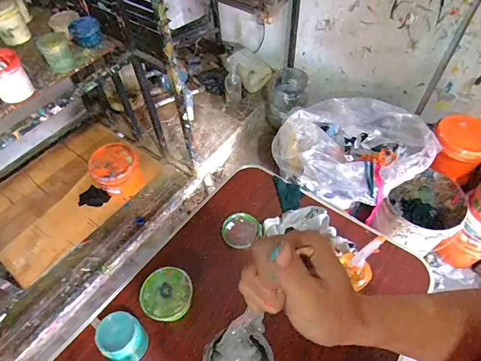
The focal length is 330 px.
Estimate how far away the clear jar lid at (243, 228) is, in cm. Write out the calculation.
Opposite edges: (220, 230), (262, 230)
Physical span ≈ 11.1 cm
Span in the image = 262 - 220 = 42 px
Depth = focal length * physical span / span in the image = 330 * 11.1 / 42 = 87.2 cm
